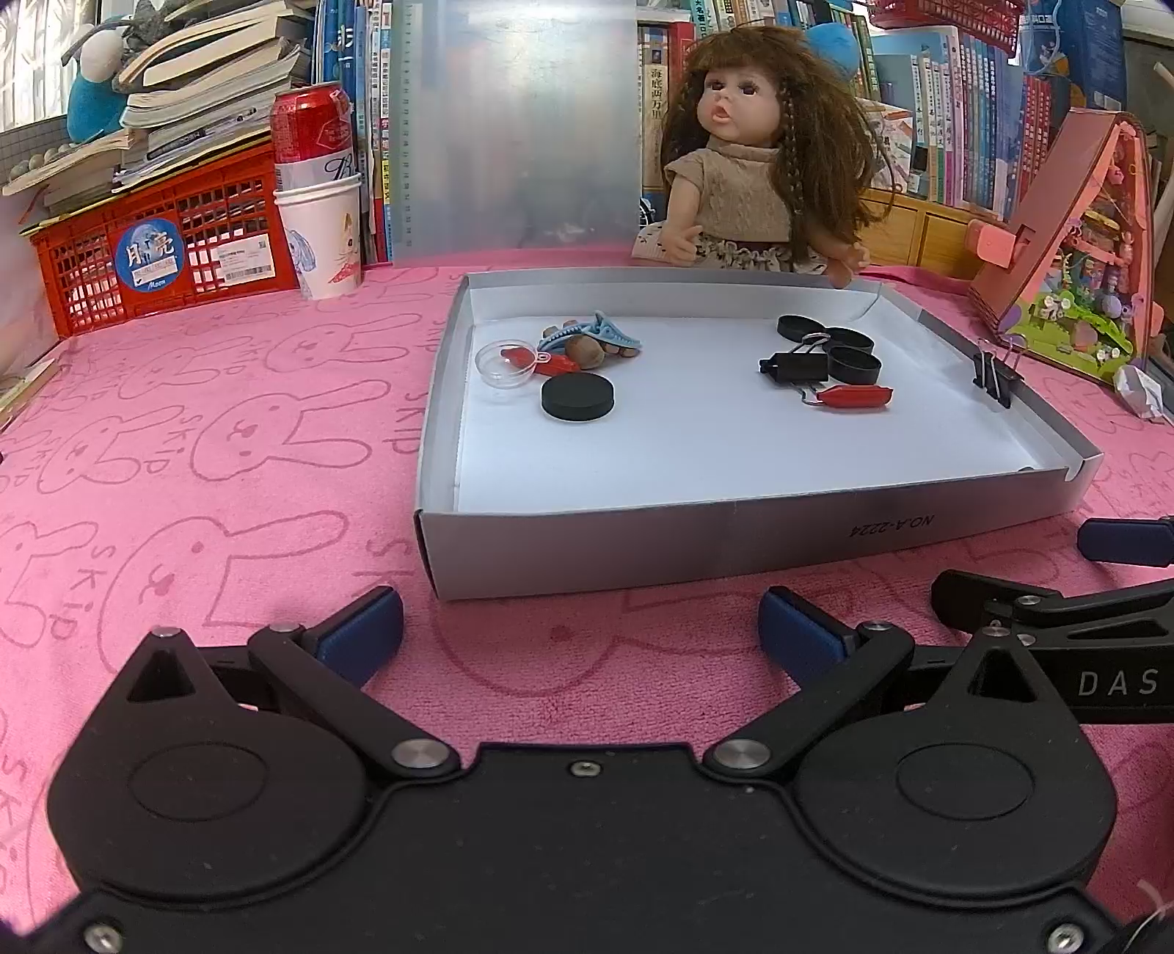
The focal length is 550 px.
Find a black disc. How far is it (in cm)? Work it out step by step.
Pixel: (580, 395)
Endpoints: (541, 396), (613, 396)
Size in pixels = 613 - 541 = 72 px
Actual size: about 3.2 cm
Depth = focal length * actual size / size in pixels = 550 * 3.2 / 72 = 24.4 cm
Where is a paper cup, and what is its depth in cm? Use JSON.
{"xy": [320, 216], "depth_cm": 36.6}
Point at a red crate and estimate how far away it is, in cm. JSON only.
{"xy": [213, 203], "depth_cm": 38.5}
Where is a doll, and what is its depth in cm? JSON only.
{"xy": [768, 144], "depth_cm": 35.6}
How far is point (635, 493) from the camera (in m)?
0.203
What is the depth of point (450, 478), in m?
0.194
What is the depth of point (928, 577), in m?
0.166
